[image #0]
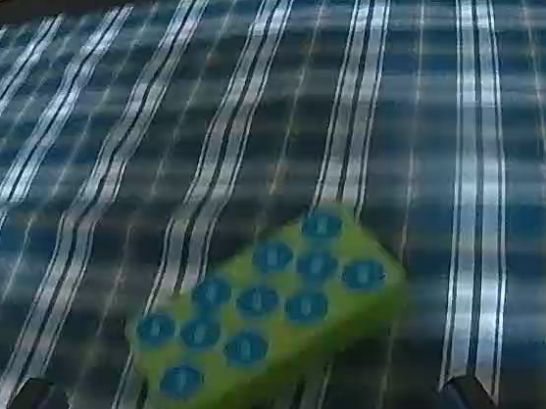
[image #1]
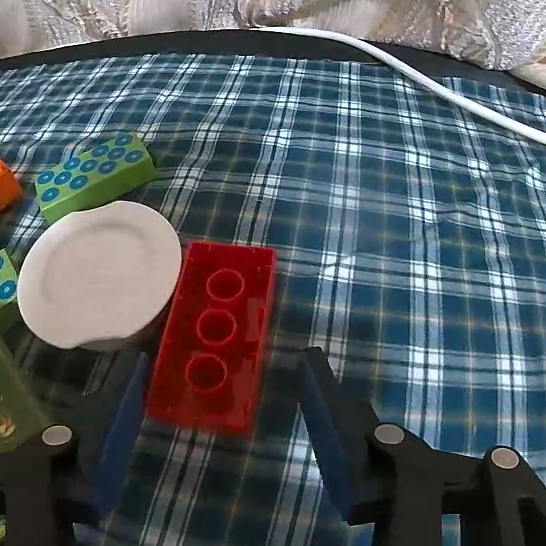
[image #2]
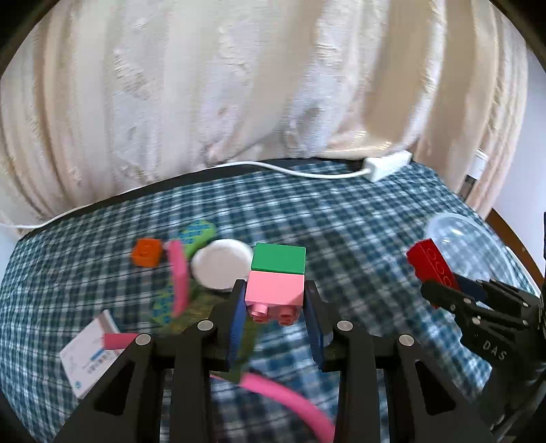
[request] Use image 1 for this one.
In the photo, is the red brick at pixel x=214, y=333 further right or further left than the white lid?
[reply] Right
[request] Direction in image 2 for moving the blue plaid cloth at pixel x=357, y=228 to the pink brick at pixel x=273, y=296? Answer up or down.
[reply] Down
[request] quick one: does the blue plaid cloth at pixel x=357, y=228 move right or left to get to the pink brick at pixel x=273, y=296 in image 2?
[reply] Left
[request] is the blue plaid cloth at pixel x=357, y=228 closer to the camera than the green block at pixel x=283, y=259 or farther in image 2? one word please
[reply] Farther
